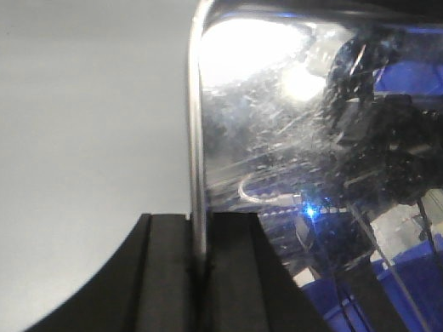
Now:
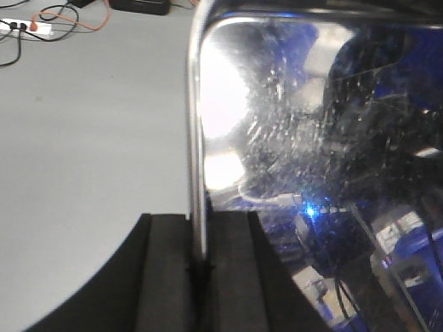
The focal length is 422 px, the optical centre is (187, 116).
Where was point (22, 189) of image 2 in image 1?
[22, 189]
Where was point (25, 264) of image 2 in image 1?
[25, 264]
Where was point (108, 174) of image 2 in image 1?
[108, 174]
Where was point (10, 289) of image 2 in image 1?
[10, 289]
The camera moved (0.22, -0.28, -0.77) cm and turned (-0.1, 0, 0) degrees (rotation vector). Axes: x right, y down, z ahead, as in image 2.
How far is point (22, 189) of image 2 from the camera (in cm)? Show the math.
In image 1: (22, 189)
Lens distortion: small
Without the rotation = (22, 189) rotated by (0.1, 0, 0) degrees = (22, 188)
Disparity in y = 188 - 189 = -1 px, too small to triangulate
Depth by eye ≈ 136.1 cm
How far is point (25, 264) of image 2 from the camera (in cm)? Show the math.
In image 1: (25, 264)
Lens distortion: small
Without the rotation = (25, 264) rotated by (0.1, 0, 0) degrees = (25, 263)
Disparity in y = 263 - 264 = -1 px, too small to triangulate
Depth by eye ≈ 121.3 cm
